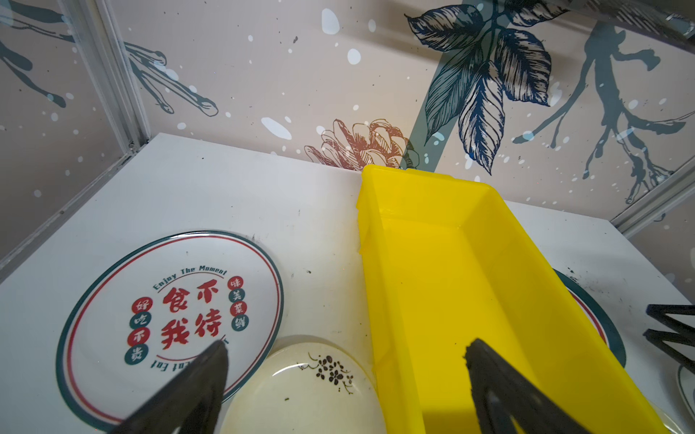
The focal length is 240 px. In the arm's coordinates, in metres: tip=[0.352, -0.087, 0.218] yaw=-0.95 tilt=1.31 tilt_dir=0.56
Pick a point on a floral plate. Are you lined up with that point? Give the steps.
Floral plate: pixel (300, 391)
Spot straight below the gripper: below the picture
Gap right in the picture ≈ 0.003 m
Gap up in the picture ≈ 0.036 m
Picture right, in the arm's axes = (cos(yaw), sin(yaw)) = (cos(-0.95), sin(-0.95)) = (0.582, -0.813)
Picture up, in the arm's axes = (-sin(yaw), cos(yaw)) = (0.813, 0.582)
Move = gap right × picture right + gap up × picture up = 0.003 × (0.582, -0.813) + 0.036 × (0.813, 0.582) = (0.031, 0.019) m
Goal = tip + move = (0.352, -0.087) + (0.031, 0.019) = (0.383, -0.068) m
Distance to move = √(0.031² + 0.019²) = 0.036 m
Lined up (within 0.02 m)? 0.036 ≥ 0.02, so no
